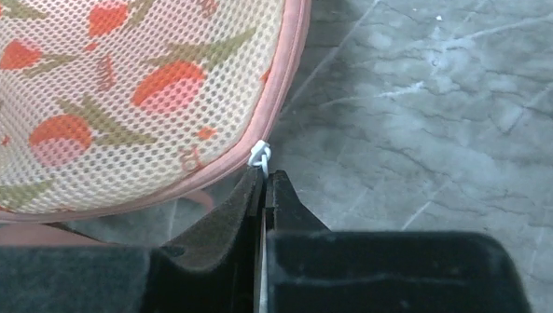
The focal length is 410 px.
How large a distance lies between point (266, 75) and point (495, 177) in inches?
3.91

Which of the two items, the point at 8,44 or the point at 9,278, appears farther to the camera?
the point at 8,44

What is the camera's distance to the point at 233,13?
0.158 m

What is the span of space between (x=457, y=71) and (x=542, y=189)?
0.056 meters

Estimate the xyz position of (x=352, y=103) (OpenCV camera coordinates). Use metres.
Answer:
(0.034, -0.024, 0.179)

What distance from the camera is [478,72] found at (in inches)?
6.22

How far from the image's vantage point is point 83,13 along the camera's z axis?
187 mm

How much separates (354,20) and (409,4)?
0.024 meters

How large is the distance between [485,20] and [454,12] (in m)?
0.012

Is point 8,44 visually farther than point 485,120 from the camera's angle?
Yes

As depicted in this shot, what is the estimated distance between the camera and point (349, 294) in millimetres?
31

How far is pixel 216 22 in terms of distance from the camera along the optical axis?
16.1 cm

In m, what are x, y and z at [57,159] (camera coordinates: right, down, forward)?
(-0.088, 0.001, 0.163)

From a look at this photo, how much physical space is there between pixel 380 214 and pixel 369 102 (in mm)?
50

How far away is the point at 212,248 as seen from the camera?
0.078 meters

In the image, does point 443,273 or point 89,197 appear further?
point 89,197

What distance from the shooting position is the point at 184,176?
5.92 inches

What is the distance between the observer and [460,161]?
16.4cm

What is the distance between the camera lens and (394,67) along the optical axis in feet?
0.560

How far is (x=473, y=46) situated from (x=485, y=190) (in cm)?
5.8

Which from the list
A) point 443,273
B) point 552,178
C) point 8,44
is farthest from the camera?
point 8,44

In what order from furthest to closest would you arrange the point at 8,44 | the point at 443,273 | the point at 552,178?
the point at 8,44
the point at 552,178
the point at 443,273

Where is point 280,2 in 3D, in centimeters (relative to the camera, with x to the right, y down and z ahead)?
(0.1, -5.7, 14.7)
